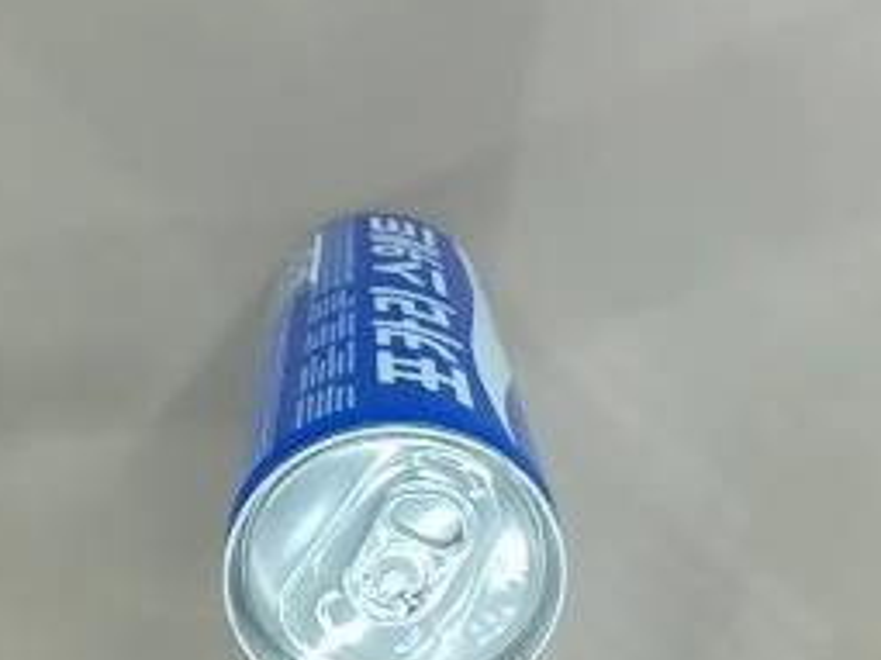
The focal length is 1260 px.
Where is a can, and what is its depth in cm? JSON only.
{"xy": [395, 564], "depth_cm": 18.7}
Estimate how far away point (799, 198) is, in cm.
28.9
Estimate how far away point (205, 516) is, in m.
0.329
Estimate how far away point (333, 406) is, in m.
0.188
